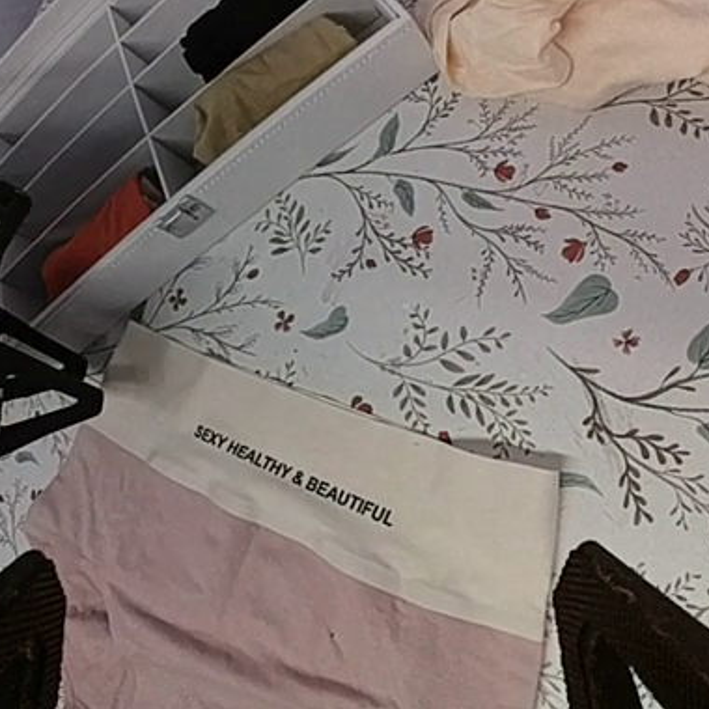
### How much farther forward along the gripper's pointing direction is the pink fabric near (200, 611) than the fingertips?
about 5.5 inches

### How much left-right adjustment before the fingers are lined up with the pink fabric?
2.2 inches left

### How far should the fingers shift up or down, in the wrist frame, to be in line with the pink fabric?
8.6 inches down

